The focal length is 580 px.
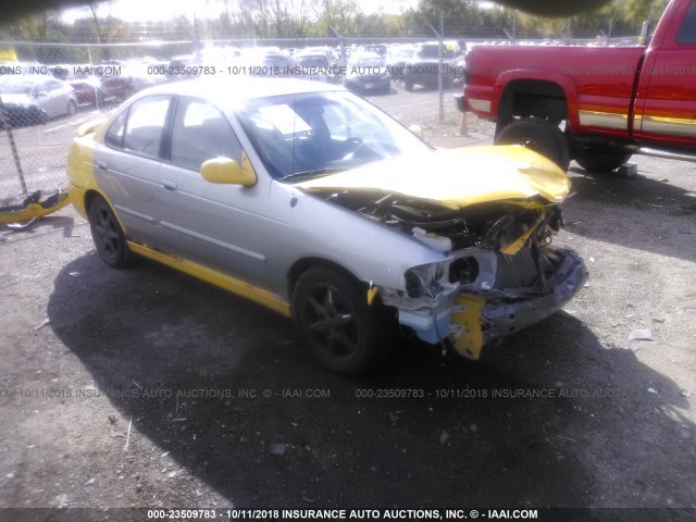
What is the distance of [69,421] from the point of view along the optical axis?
3.21 m

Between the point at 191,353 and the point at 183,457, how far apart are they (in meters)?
1.02

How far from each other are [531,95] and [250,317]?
194 inches

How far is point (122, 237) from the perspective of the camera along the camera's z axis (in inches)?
195

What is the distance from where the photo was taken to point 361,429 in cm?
307

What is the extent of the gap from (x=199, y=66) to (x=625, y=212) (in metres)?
7.25

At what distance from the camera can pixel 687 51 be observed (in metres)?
5.54

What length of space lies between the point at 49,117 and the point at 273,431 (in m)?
12.9

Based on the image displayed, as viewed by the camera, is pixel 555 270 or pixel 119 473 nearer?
pixel 119 473

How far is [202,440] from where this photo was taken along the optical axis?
9.92 ft

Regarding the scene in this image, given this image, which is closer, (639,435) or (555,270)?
(639,435)

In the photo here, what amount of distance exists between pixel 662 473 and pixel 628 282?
2240 millimetres

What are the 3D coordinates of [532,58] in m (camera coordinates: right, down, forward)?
(2.12, -2.33, 6.70)

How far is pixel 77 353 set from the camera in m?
3.88

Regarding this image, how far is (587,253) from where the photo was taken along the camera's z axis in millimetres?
5234

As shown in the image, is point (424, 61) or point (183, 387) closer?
point (183, 387)

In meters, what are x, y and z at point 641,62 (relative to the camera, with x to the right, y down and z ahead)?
(2.94, -1.99, 5.84)

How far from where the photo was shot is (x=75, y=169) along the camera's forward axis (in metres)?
5.16

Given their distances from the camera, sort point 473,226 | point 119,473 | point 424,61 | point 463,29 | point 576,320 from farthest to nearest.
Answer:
point 424,61 → point 576,320 → point 473,226 → point 119,473 → point 463,29

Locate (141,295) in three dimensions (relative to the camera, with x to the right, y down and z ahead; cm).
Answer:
(-166, 28, 468)

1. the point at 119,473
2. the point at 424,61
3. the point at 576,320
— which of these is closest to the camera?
the point at 119,473

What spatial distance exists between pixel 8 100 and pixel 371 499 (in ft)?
40.5

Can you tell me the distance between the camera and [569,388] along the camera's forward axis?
334cm
